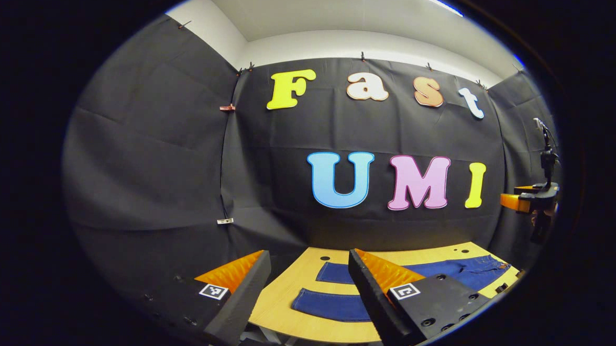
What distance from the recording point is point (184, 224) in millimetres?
510

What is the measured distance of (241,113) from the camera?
82.6 centimetres

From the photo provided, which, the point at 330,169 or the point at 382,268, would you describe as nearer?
the point at 382,268

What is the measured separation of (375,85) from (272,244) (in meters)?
1.069

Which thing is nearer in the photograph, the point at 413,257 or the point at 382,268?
the point at 382,268

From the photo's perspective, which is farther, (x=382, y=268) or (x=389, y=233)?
(x=389, y=233)

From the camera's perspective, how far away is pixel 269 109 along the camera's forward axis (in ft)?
2.615

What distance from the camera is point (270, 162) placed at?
2.560ft

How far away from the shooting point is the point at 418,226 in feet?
2.082

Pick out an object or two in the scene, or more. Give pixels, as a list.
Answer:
- light wooden table (279, 303)

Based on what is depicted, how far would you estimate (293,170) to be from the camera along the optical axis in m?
0.760

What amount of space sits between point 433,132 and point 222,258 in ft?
4.060

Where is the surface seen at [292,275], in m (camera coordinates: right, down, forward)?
(-0.069, 0.481, 0.571)

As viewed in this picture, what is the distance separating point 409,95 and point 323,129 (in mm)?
501

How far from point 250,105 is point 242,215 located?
0.659m

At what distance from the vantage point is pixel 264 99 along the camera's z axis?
808mm

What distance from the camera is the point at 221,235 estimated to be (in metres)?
0.686

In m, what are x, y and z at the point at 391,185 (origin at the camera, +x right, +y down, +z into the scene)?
(0.364, 0.062, 0.671)
